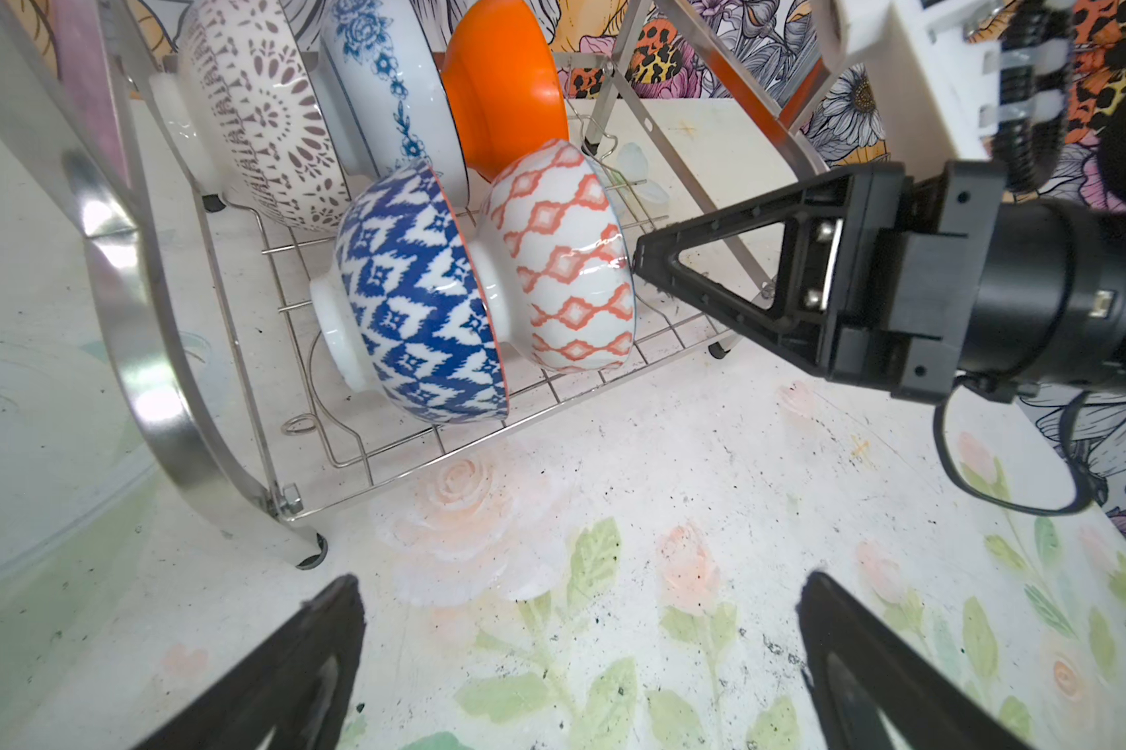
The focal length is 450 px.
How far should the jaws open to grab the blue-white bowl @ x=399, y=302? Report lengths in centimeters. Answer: 6.2 centimeters
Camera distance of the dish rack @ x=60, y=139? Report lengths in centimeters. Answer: 10.6 centimeters
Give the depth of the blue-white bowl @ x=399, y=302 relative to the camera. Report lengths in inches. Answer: 6.1 inches
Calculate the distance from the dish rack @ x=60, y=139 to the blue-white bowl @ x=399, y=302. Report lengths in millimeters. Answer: 84 millimeters
